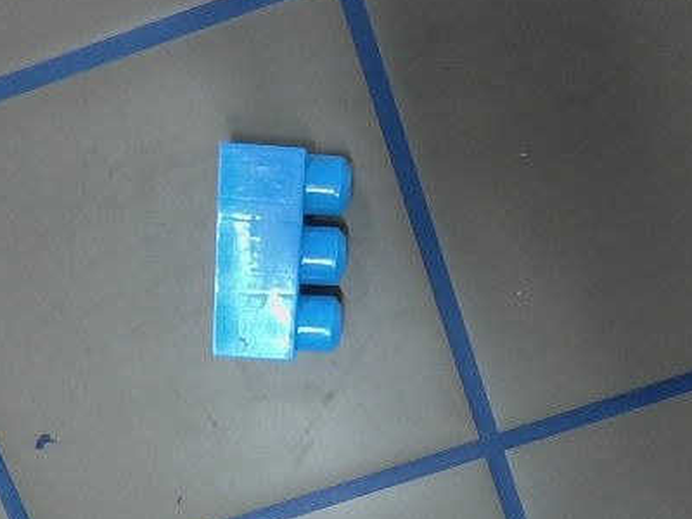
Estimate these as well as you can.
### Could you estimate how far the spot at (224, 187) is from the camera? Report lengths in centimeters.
The spot at (224, 187) sits about 35.3 centimeters away.

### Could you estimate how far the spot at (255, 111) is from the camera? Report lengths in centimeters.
The spot at (255, 111) sits about 38.0 centimeters away.

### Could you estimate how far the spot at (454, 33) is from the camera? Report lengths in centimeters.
The spot at (454, 33) sits about 37.6 centimeters away.

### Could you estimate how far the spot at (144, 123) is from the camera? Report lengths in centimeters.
The spot at (144, 123) sits about 38.0 centimeters away.

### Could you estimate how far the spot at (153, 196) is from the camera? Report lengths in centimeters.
The spot at (153, 196) sits about 38.5 centimeters away.

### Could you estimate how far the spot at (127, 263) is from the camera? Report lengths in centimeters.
The spot at (127, 263) sits about 38.8 centimeters away.

